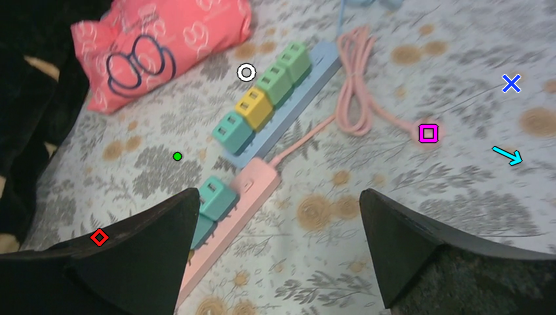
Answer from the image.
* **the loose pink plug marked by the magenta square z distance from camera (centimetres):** 33.7
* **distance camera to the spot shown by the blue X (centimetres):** 35.1
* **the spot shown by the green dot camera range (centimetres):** 44.4
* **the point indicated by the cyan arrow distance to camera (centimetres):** 31.3
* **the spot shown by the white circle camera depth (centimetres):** 47.9
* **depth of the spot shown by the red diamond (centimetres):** 8.3
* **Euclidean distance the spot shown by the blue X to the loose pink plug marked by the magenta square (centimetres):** 13.1
